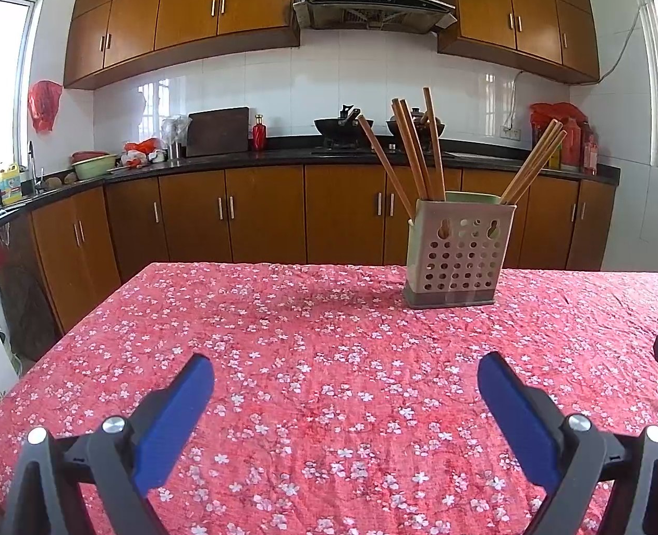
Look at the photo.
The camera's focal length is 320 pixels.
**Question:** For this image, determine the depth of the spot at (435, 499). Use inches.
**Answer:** 6.4 in.

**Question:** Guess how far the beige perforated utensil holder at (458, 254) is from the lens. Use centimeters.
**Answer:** 38.1 cm.

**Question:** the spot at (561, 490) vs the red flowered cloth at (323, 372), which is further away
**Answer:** The red flowered cloth at (323, 372).

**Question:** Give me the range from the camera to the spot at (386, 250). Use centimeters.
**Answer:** 157.2 cm.

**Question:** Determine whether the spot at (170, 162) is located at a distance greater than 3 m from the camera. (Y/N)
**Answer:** N.

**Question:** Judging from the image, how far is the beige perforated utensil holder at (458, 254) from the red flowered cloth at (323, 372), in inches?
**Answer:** 8.7 in.

